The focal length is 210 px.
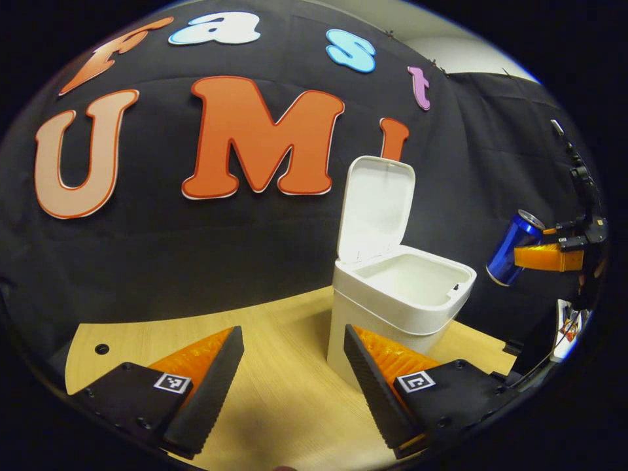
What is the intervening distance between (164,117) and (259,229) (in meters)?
0.348

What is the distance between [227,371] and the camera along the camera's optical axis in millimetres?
90

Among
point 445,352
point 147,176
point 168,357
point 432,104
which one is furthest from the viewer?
point 432,104

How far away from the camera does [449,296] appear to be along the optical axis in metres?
0.243

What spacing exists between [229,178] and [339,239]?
0.252 metres

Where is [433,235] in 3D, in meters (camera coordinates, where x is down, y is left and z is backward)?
(-0.002, -0.543, -0.842)

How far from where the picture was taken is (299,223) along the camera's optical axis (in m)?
0.506

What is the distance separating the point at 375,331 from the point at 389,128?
27.13 inches

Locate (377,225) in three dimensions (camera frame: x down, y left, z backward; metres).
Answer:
(-0.022, -0.121, -0.389)

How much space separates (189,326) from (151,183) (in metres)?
0.406

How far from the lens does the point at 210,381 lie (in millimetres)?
65

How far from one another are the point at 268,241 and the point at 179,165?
273 mm

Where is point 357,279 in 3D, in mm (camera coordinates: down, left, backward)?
(69, -62, -282)

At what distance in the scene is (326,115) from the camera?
44.4cm

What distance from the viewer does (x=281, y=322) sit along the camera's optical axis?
51.3 centimetres

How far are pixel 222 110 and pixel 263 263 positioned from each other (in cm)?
40.6

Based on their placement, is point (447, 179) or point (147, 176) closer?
point (147, 176)

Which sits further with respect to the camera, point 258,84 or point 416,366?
point 258,84

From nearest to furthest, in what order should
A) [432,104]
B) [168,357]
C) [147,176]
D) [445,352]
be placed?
[168,357] → [147,176] → [445,352] → [432,104]

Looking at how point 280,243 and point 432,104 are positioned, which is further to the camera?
point 432,104

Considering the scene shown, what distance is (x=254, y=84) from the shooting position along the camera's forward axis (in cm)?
32.2

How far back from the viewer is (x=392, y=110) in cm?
58.0

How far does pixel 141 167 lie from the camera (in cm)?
27.2
